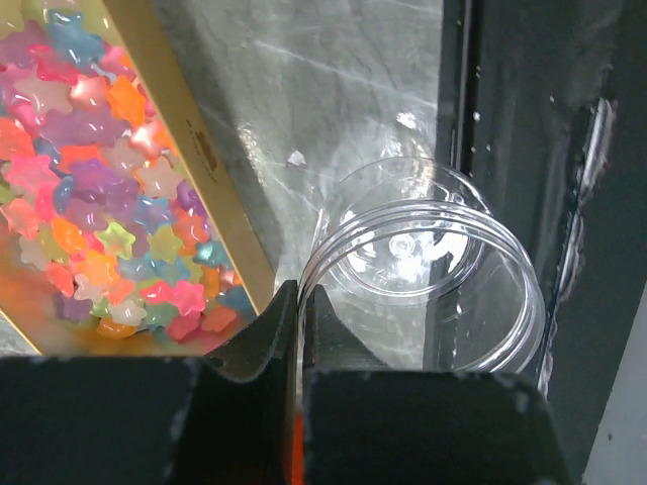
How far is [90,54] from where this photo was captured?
16.9cm

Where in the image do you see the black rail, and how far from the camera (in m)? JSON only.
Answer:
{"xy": [546, 152], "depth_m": 0.205}

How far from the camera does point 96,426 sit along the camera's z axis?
0.03m

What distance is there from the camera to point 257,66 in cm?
18.5

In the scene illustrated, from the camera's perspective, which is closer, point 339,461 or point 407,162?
point 339,461

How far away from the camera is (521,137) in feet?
0.66

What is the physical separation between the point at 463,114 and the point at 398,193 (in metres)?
0.05

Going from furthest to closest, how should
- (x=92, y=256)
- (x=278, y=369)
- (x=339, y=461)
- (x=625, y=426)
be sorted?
1. (x=625, y=426)
2. (x=92, y=256)
3. (x=278, y=369)
4. (x=339, y=461)

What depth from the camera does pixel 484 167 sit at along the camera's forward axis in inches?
8.24

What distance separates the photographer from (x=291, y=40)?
18.1 centimetres

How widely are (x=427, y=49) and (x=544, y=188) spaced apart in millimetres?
99

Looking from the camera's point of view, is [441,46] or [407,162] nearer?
[441,46]

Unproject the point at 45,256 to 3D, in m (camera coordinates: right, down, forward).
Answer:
(-0.149, 0.006, 0.211)

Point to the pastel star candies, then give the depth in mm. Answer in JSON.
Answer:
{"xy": [91, 202], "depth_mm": 199}

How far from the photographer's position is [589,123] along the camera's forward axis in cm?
19.9

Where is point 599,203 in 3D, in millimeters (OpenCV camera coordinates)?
(154, -23, 217)

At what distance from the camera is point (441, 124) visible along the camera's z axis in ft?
0.66

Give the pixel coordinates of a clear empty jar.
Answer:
[425, 273]

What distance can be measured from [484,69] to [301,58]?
87 mm

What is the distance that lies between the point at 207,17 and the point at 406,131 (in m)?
0.11
